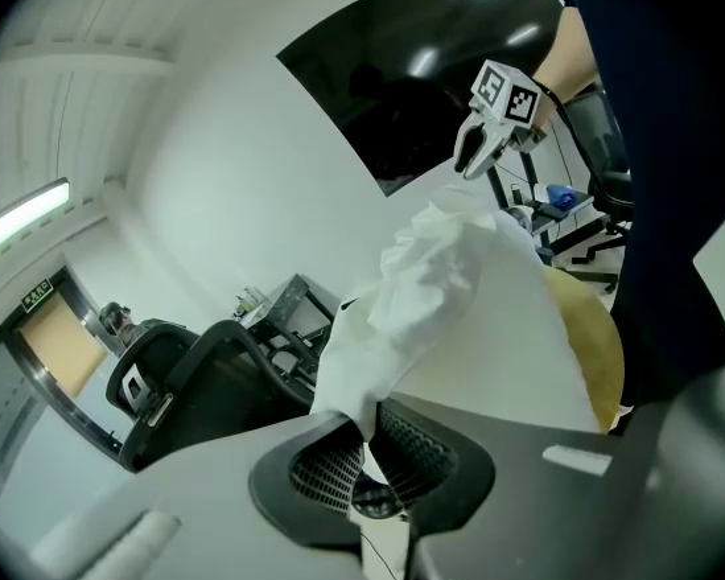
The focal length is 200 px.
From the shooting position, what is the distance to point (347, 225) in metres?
1.26

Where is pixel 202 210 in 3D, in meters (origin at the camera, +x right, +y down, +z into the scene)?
(-1.258, -0.639, 1.275)

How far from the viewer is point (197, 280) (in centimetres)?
165.5

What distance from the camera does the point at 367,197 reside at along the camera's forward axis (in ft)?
3.81

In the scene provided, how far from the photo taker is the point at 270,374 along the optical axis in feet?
1.74

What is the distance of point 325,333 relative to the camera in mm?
1550

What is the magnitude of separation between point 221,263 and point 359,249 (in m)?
1.22

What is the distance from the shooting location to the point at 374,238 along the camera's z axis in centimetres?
129.7

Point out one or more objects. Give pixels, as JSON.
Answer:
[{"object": "cloth", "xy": [440, 284]}]

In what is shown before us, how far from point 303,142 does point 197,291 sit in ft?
5.52

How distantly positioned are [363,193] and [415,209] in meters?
0.33

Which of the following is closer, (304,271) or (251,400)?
(251,400)

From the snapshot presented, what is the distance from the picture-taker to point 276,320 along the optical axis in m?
1.14

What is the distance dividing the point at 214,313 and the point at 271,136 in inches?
66.11

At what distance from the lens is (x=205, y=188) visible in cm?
117.8

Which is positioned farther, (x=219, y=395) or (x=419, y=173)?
(x=419, y=173)

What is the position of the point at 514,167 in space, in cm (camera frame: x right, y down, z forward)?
(90.0, -74.3, 91.5)

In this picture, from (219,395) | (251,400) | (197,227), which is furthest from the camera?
(197,227)
